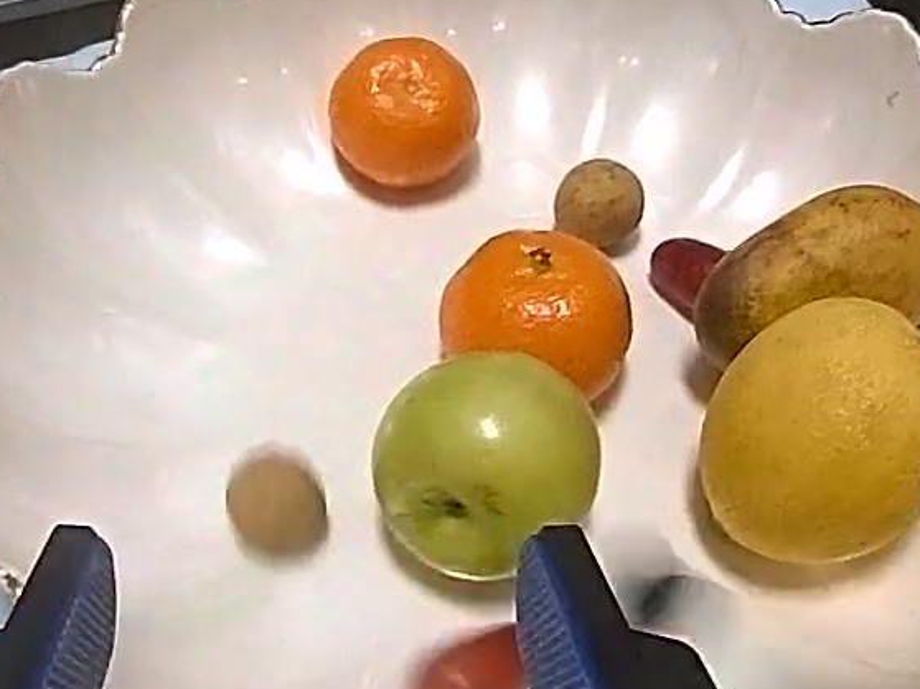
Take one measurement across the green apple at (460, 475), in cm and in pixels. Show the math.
Real span ≈ 4.7 cm
Opposite edges: (391, 529), (574, 389)
Span in pixels = sqrt((574 - 391)^2 + (529 - 389)^2) = 230 px
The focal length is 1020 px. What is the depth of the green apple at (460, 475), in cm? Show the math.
Depth = focal length * real span / span in pixels = 1020 * 4.7 / 230 = 20.8 cm
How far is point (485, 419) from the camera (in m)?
0.194
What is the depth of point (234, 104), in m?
0.302
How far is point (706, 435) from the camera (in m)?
0.207
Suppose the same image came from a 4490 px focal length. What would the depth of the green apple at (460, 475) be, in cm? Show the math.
Depth = focal length * real span / span in pixels = 4490 * 4.7 / 230 = 91.8 cm
